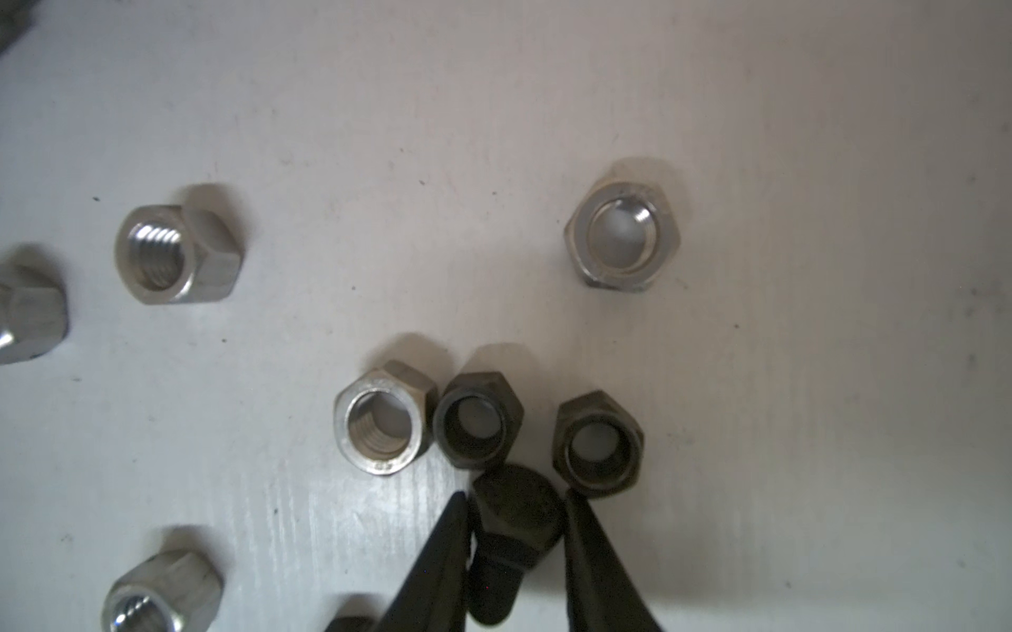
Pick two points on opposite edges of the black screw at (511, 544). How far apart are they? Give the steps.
Real span ≈ 1.8 cm
Opposite edges: (477, 544), (555, 545)
Span in pixels = √((555 − 477)² + (545 − 544)²) = 78 px
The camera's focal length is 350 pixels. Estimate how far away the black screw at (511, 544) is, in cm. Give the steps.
Depth = focal length × real span / span in pixels = 350 × 1.8 / 78 = 8.1 cm
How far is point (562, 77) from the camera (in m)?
0.095
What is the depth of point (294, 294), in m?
0.102
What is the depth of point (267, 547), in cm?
10.7
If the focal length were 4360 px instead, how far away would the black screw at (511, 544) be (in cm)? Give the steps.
Depth = focal length × real span / span in pixels = 4360 × 1.8 / 78 = 100.6 cm
